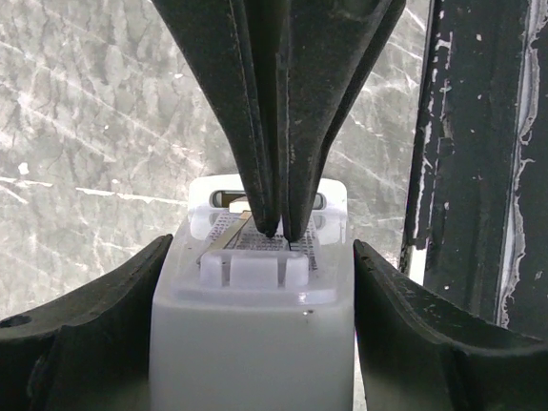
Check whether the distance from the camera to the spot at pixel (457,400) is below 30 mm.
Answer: No.
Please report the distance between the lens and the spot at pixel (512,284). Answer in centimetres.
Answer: About 26.7 cm.
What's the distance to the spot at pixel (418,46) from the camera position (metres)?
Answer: It's roughly 0.276 m from the lens.
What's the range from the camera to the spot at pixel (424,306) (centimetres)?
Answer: The camera is 8.6 cm from the spot at pixel (424,306).
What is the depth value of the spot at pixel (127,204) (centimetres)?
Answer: Maybe 27.2 cm.
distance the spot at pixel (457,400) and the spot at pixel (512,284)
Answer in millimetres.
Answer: Best guess: 247 mm.
